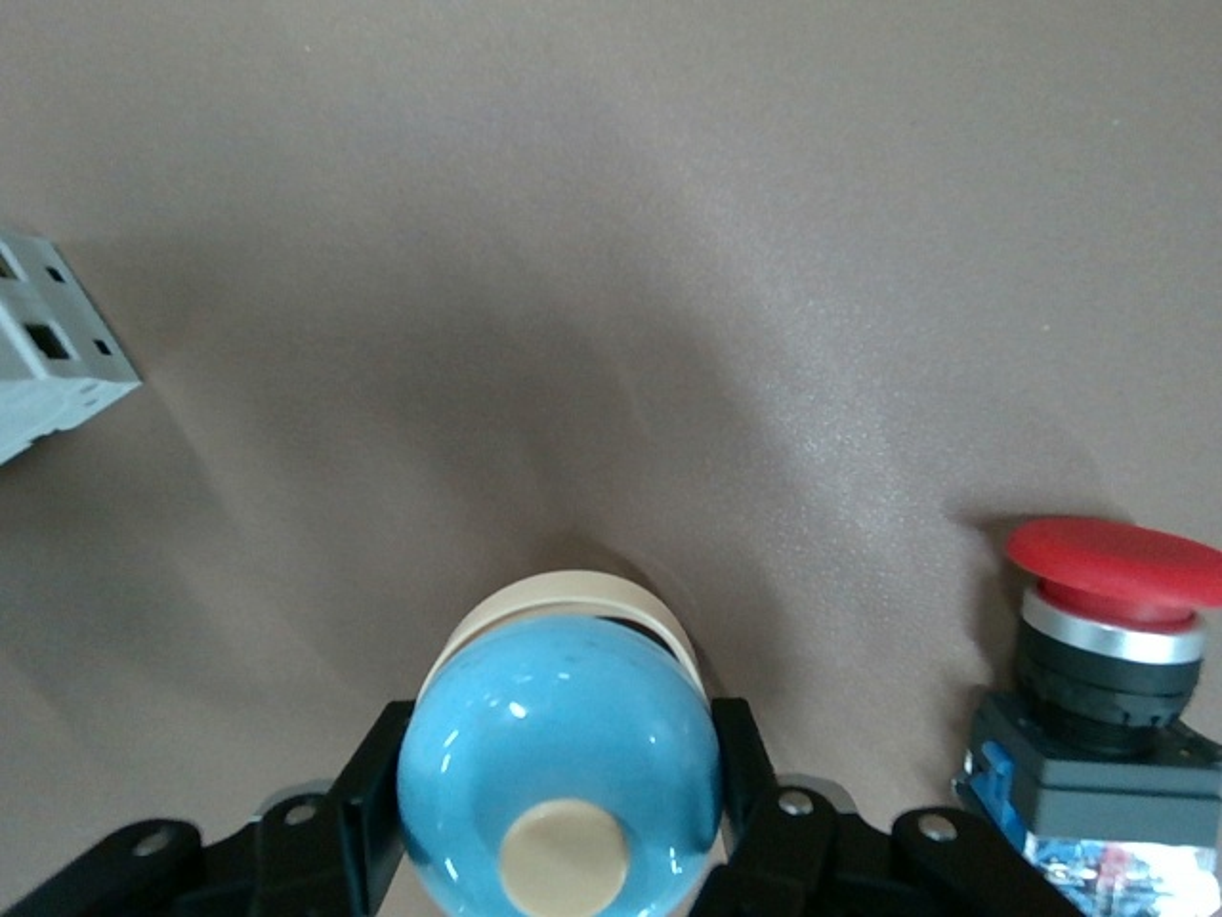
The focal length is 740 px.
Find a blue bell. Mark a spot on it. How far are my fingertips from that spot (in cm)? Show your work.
Where the fingertips would meet: at (566, 730), depth ≈ 16.4 cm
Blue bell: at (558, 738), depth ≈ 11.7 cm
Ahead = object depth - fingertip depth = 11.7 - 16.4 = -4.7 cm
Right of the fingertips ≈ 0.2 cm
Down from the fingertips ≈ -1.6 cm
Distance = √(ahead² + right² + down²) = √((-4.7)² + 0.2² + (-1.6)²) = 5.0 cm
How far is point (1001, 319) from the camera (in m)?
0.15
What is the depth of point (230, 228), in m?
0.15
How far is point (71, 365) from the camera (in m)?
0.14
